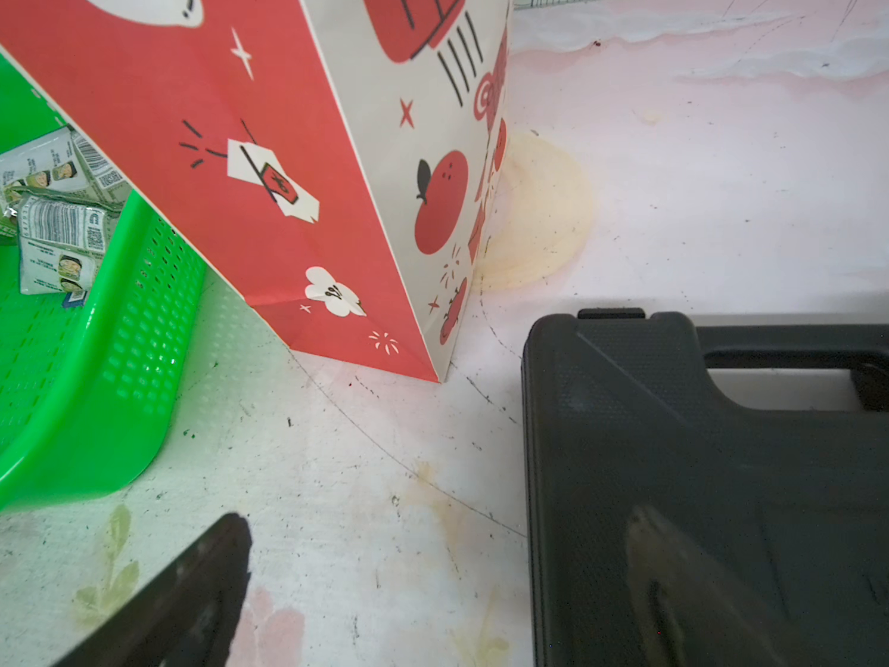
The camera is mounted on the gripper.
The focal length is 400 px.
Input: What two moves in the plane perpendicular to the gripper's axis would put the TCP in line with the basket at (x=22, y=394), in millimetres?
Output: Aligning the claw with the basket at (x=22, y=394) in the gripper's own frame takes 285 mm left and 89 mm down.
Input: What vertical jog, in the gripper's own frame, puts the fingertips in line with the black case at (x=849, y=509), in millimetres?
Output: The up/down offset of the black case at (x=849, y=509) from the tool axis, in the gripper frame, is 26 mm down.
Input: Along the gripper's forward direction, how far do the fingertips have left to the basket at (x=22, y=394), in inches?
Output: Moving straight along its axis, the tool tip reaches the level of the basket at (x=22, y=394) after 6.1 in.
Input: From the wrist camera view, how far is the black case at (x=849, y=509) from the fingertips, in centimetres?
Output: From the fingertips, the distance to the black case at (x=849, y=509) comes to 13.9 cm.
